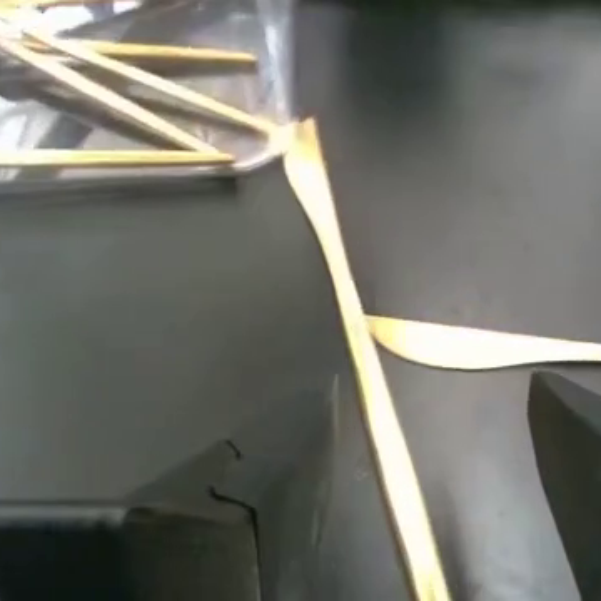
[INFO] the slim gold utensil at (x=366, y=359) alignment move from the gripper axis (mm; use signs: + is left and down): [16, 25]
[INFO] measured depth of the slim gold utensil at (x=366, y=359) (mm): 181
